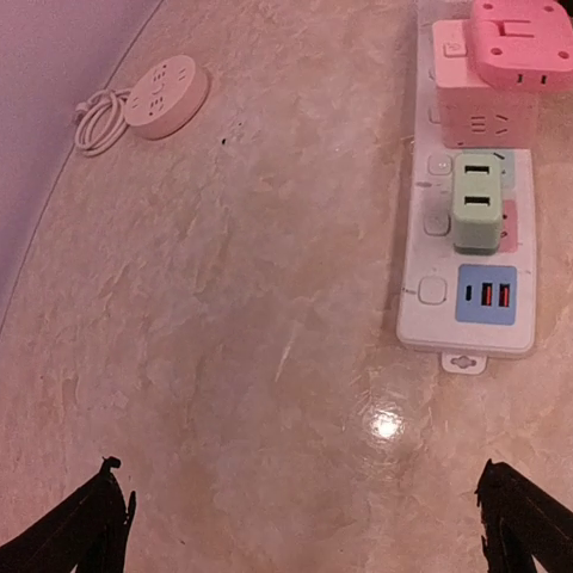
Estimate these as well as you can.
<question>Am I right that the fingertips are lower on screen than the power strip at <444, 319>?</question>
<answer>Yes.</answer>
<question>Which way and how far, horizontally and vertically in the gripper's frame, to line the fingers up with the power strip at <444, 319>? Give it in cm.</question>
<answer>Right by 8.3cm and down by 2.9cm.</answer>
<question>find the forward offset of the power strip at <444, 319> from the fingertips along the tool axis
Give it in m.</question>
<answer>0.133m.</answer>
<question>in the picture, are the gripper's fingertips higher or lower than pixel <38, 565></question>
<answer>Higher.</answer>
